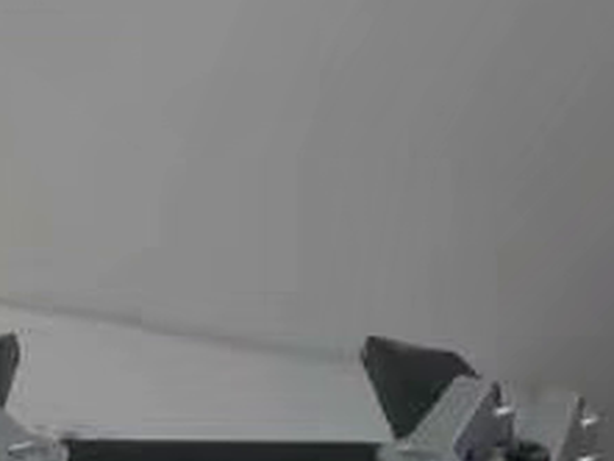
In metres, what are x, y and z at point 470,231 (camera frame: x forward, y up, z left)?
(0.599, 0.001, -0.099)

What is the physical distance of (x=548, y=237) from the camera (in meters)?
0.603

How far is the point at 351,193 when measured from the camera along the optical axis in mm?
588

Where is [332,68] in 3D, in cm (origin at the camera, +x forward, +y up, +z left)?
(56.2, 10.0, -1.4)

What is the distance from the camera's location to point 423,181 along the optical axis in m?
0.587

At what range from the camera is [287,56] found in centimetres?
55.8

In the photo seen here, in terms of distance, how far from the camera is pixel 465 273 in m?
0.608

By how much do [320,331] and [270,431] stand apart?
11.2 cm

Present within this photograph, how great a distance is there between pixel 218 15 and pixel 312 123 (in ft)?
0.293

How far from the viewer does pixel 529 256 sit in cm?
60.6

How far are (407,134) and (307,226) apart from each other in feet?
0.279

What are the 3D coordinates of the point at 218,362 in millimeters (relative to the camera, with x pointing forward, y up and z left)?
(584, -83, 58)

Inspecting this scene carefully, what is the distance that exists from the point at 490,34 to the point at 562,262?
0.500 ft

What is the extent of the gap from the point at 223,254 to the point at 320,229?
2.54 inches

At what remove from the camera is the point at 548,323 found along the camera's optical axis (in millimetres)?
622

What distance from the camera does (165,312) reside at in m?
0.607

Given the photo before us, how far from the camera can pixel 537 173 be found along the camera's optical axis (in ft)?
1.933
